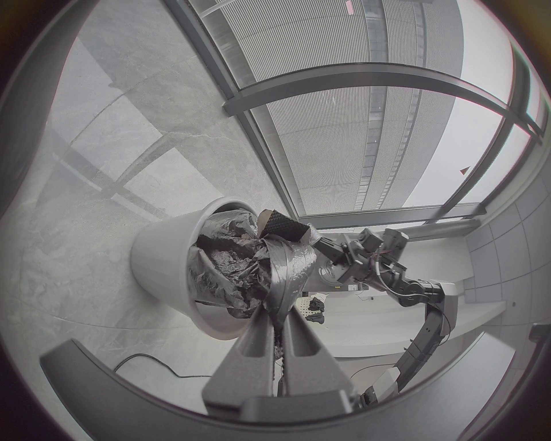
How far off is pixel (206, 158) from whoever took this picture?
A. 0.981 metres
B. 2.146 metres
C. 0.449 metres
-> C
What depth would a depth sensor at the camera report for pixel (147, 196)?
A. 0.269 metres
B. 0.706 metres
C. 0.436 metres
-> A
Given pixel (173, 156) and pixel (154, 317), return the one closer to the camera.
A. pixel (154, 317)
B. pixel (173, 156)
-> A
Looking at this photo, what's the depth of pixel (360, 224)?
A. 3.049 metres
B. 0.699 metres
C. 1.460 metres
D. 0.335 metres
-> C
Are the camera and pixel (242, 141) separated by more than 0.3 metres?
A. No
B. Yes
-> B
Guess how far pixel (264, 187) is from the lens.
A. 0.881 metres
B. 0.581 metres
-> A
